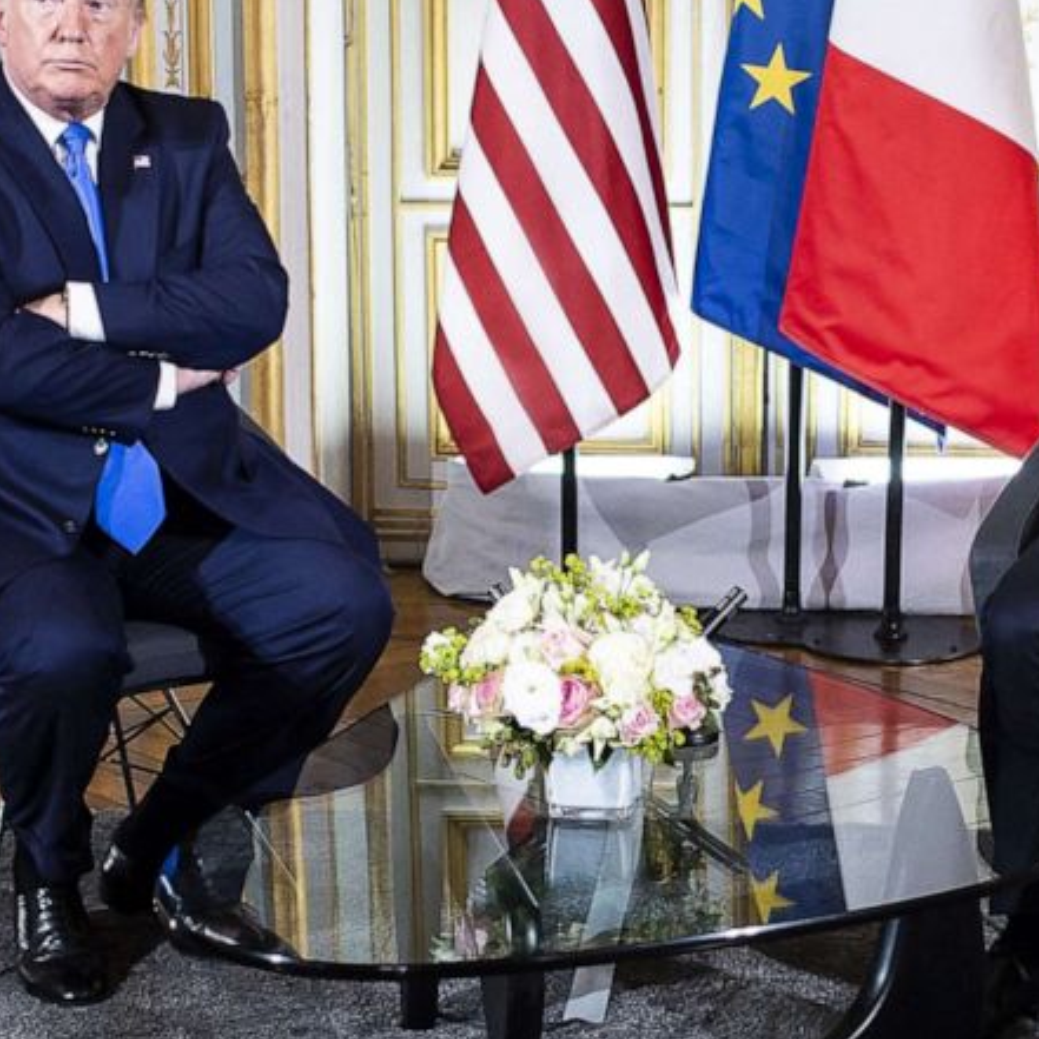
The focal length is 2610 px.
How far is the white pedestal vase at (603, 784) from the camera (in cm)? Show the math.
Endpoints: (543, 786), (648, 783)
True size ≈ 11.3 cm
Apparent size = √((648 - 543)² + (786 - 783)²) = 105 px
Depth = focal length · true size / apparent size = 2610 · 11.3 / 105 = 280.9 cm
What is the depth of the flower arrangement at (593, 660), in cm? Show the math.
Endpoints: (419, 668), (728, 670)
True size ≈ 32.6 cm
Apparent size = √((728 - 419)² + (670 - 668)²) = 309 px
Depth = focal length · true size / apparent size = 2610 · 32.6 / 309 = 275.4 cm
